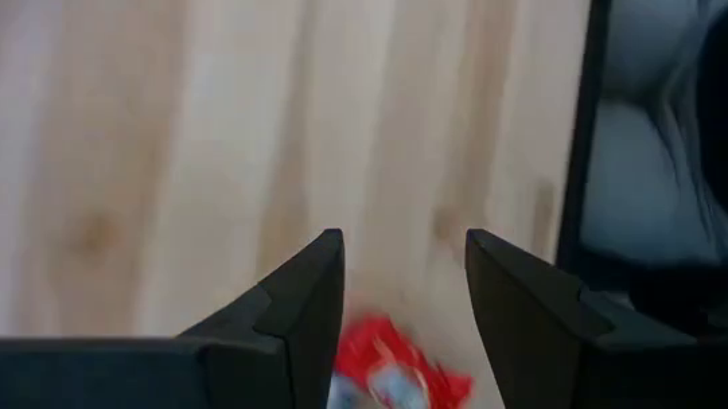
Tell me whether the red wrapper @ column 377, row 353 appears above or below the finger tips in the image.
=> below
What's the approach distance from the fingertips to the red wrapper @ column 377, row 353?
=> 6.5 cm
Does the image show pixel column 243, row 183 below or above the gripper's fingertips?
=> above
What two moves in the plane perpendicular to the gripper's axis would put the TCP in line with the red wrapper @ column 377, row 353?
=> left by 0.6 cm, down by 9.3 cm
